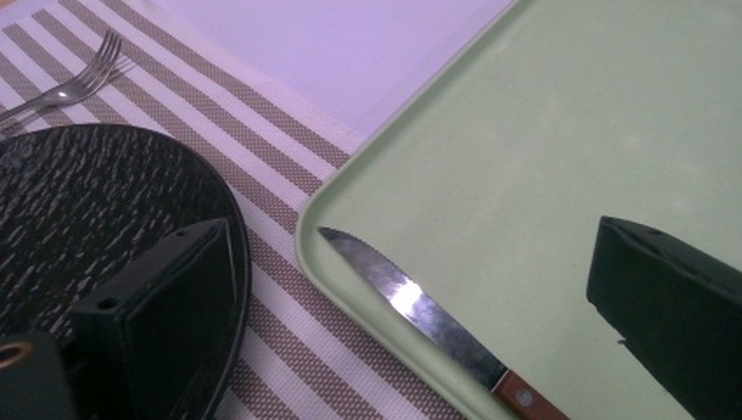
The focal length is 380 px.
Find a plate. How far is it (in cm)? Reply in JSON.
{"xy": [107, 186], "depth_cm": 19.9}
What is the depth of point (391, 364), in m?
0.165
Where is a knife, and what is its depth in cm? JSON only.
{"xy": [399, 291], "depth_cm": 17.7}
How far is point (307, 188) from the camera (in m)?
0.211
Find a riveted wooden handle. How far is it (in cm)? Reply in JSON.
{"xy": [517, 394], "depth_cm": 14.8}
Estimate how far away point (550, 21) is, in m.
0.266
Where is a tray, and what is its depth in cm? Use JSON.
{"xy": [573, 126], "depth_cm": 22.1}
